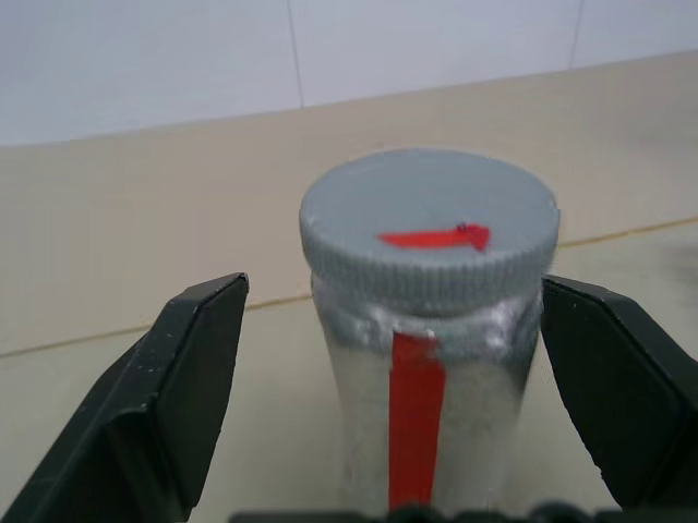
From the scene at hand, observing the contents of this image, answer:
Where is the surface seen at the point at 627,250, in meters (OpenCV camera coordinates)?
(0.151, -0.007, 0.231)

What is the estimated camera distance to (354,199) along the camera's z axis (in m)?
0.07

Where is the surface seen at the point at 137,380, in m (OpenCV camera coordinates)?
(-0.030, 0.017, 0.060)

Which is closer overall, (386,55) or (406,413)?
(406,413)

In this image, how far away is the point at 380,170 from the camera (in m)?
0.08

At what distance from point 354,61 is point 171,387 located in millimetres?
509

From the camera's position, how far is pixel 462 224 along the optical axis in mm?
64

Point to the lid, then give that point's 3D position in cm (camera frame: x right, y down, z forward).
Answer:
(428, 223), at (1.2, -0.6, 6.5)

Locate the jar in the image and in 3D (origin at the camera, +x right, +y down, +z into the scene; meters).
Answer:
(431, 403), at (0.013, 0.022, 0.069)

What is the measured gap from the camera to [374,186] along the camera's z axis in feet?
0.25

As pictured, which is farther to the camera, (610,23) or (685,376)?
(610,23)

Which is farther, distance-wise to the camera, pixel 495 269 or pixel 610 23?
pixel 610 23

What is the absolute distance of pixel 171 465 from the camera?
0.204ft

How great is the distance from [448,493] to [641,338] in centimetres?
4.5

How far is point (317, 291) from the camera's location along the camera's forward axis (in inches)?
2.76

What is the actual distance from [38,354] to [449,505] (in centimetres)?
20.2

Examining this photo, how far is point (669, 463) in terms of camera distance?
0.198 ft

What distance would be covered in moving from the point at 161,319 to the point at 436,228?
0.153 feet

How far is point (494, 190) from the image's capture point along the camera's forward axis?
0.07m
